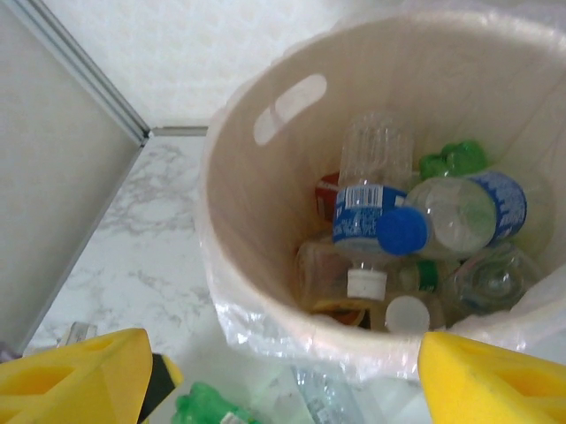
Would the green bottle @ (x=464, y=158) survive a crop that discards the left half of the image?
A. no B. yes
B.
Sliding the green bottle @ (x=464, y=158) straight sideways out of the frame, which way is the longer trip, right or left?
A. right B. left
B.
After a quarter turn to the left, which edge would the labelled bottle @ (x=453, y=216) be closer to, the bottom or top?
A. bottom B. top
B.
